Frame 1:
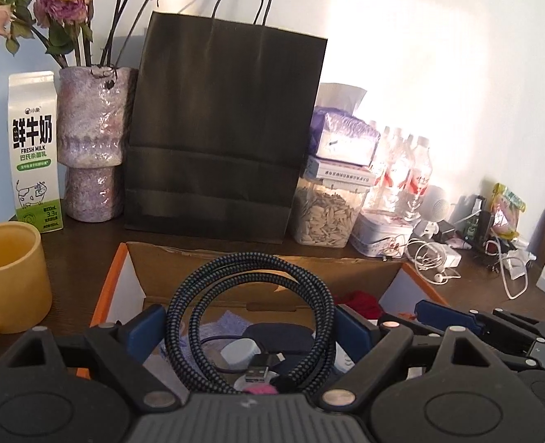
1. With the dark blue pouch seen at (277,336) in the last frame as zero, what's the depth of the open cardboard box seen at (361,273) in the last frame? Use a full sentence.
Taking the dark blue pouch seen at (277,336) in the last frame as the reference, the open cardboard box seen at (361,273) in the last frame is farther away by 99 mm.
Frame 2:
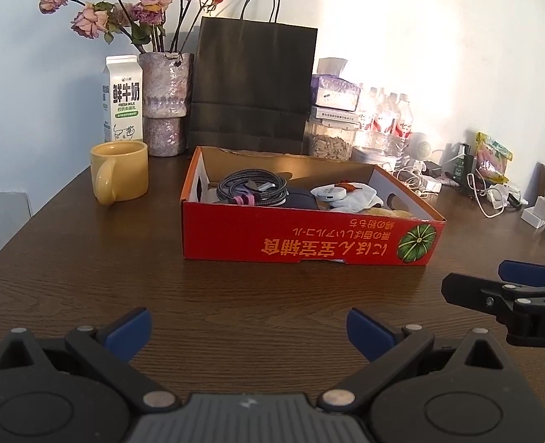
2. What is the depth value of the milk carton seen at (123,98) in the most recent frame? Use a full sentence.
The milk carton seen at (123,98) in the most recent frame has a depth from the camera of 531 mm.
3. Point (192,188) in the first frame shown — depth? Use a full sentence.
From where the picture was taken, point (192,188) in the first frame shown is about 437 mm away.
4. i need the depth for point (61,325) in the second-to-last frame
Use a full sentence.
The range from the camera to point (61,325) in the second-to-last frame is 233 mm.
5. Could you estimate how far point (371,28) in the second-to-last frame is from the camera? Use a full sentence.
Point (371,28) in the second-to-last frame lies at roughly 485 mm from the camera.
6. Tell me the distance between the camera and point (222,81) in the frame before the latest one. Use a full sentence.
The camera sees point (222,81) in the frame before the latest one at a depth of 391 mm.
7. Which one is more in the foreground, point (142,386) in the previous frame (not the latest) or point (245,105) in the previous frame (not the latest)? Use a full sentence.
Looking at point (142,386) in the previous frame (not the latest) and point (245,105) in the previous frame (not the latest), the camera sits closer to point (142,386) in the previous frame (not the latest).
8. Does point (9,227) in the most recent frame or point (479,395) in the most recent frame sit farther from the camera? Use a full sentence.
Of point (9,227) in the most recent frame and point (479,395) in the most recent frame, the more distant from the viewpoint is point (9,227) in the most recent frame.
